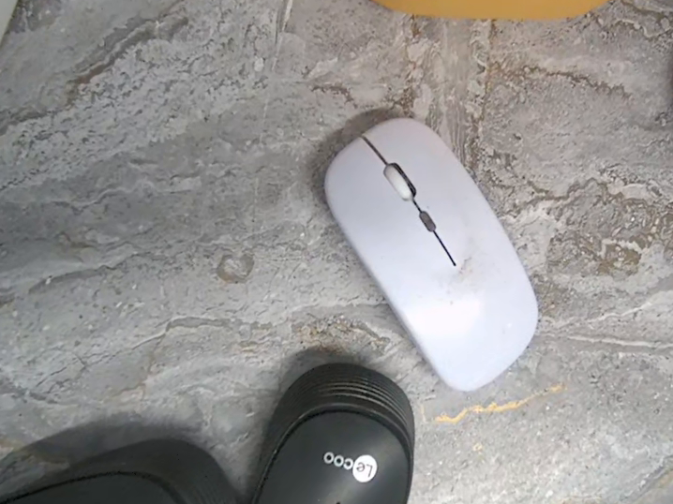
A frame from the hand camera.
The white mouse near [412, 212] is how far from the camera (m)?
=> About 0.248 m
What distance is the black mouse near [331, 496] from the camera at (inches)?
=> About 9.0 in
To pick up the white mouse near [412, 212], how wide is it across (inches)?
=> About 2.1 in
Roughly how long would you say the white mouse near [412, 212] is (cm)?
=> About 10.7 cm
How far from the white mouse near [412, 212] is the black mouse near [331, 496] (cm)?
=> About 10.5 cm
